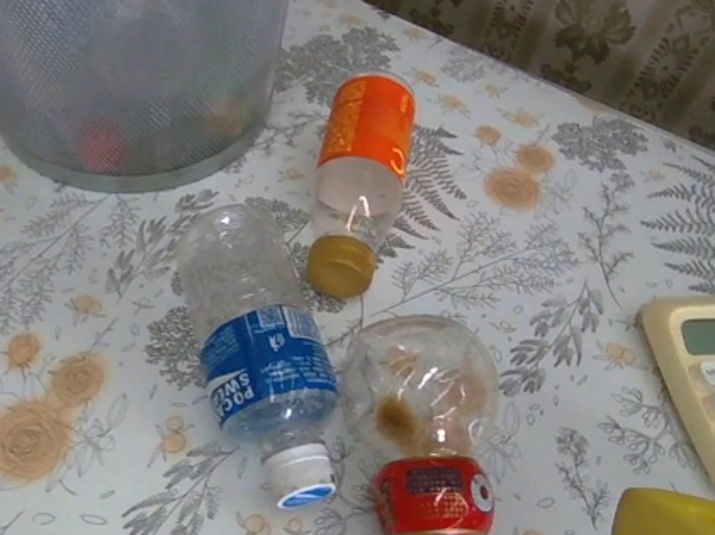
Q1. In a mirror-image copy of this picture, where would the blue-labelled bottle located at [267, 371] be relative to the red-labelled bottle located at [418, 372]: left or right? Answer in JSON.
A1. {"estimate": "right"}

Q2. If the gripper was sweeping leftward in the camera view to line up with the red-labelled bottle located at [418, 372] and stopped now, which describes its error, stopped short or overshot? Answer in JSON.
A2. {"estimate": "overshot"}

